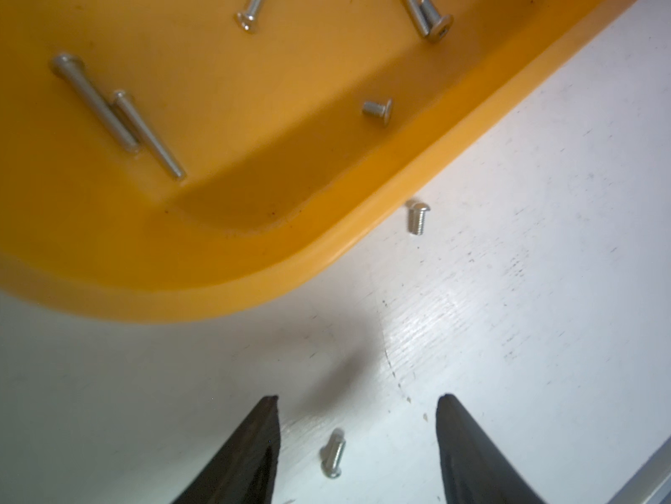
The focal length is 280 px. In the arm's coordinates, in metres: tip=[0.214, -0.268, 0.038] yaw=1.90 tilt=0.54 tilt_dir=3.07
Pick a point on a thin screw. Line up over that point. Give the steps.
Thin screw: at (333, 450)
Spot straight below the gripper: (347, 373)
Error right in the image ~ -0.006 m
Error up in the image ~ -0.031 m
Image right, in the arm's axes = (cos(yaw), sin(yaw)) = (cos(1.90), sin(1.90)) = (-0.323, 0.946)
Image up, in the arm's axes = (-sin(yaw), cos(yaw)) = (-0.946, -0.323)
Move = error right * image right + error up * image up = -0.006 * (-0.323, 0.946) + (-0.031) * (-0.946, -0.323) = (0.031, 0.004) m
New position = tip + move = (0.214, -0.268) + (0.031, 0.004) = (0.245, -0.264) m
Length of the move = sqrt(0.031**2 + 0.004**2) = 0.031 m
Lined up before moving (within 0.02 m)? 0.031 >= 0.02, so no
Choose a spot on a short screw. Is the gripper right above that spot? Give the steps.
Short screw: at (420, 208)
Spot straight below the gripper: (347, 373)
Error right in the image ~ 0.033 m
Error up in the image ~ 0.068 m
Image right, in the arm's axes = (cos(yaw), sin(yaw)) = (cos(1.90), sin(1.90)) = (-0.323, 0.946)
Image up, in the arm's axes = (-sin(yaw), cos(yaw)) = (-0.946, -0.323)
Move = error right * image right + error up * image up = 0.033 * (-0.323, 0.946) + 0.068 * (-0.946, -0.323) = (-0.075, 0.009) m
New position = tip + move = (0.214, -0.268) + (-0.075, 0.009) = (0.139, -0.259) m
Length of the move = sqrt((-0.075)**2 + 0.009**2) = 0.076 m
Lined up (within 0.02 m)? 0.076 >= 0.02, so no
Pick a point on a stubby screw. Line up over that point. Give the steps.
Stubby screw: at (439, 22)
Spot straight below the gripper: (347, 373)
Error right in the image ~ 0.040 m
Error up in the image ~ 0.146 m
Image right, in the arm's axes = (cos(yaw), sin(yaw)) = (cos(1.90), sin(1.90)) = (-0.323, 0.946)
Image up, in the arm's axes = (-sin(yaw), cos(yaw)) = (-0.946, -0.323)
Move = error right * image right + error up * image up = 0.040 * (-0.323, 0.946) + 0.146 * (-0.946, -0.323) = (-0.151, -0.009) m
New position = tip + move = (0.214, -0.268) + (-0.151, -0.009) = (0.063, -0.277) m
Length of the move = sqrt((-0.151)**2 + (-0.009)**2) = 0.151 m
Lined up before moving (within 0.02 m)? 0.151 >= 0.02, so no
